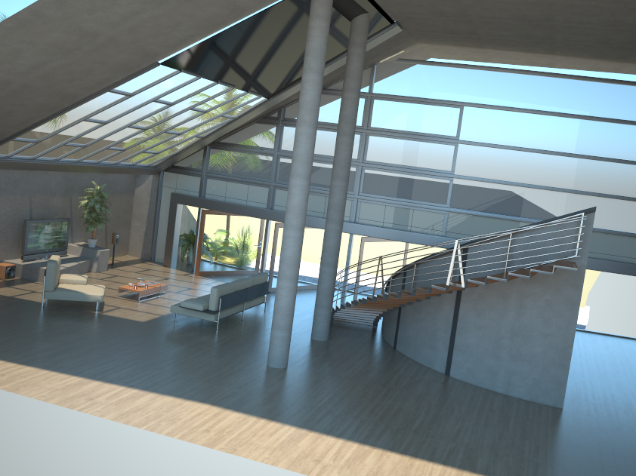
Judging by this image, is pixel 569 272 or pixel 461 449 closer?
pixel 461 449

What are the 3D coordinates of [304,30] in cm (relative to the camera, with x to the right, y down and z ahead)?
(-26, -418, 1341)

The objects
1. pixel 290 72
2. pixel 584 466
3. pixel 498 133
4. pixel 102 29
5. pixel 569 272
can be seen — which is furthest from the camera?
pixel 498 133

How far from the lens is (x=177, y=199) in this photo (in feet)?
66.6

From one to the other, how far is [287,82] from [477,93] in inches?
191

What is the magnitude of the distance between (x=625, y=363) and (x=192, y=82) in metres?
11.8

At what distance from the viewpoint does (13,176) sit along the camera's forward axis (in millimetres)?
16771

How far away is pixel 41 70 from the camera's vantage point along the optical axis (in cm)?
1128

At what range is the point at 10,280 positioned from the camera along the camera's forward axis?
16448 mm

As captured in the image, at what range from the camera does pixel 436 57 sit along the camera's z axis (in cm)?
1883

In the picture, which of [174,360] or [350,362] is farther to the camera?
[350,362]

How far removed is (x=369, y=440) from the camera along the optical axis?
9512mm

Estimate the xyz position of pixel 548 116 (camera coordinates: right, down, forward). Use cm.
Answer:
(580, -306, 1661)

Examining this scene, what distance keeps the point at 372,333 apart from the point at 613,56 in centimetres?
866

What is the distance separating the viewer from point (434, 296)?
12.9 metres

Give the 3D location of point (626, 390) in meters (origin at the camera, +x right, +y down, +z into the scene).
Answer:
(6.26, 3.10, 13.47)

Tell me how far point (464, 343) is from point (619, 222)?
260 inches

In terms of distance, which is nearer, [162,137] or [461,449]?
[461,449]

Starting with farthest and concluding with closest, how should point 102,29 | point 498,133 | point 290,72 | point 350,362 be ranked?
1. point 498,133
2. point 290,72
3. point 350,362
4. point 102,29

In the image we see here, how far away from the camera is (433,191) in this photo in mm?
17416

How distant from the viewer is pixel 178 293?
56.5ft

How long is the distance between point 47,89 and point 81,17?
2.60 metres

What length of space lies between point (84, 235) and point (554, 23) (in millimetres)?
13833
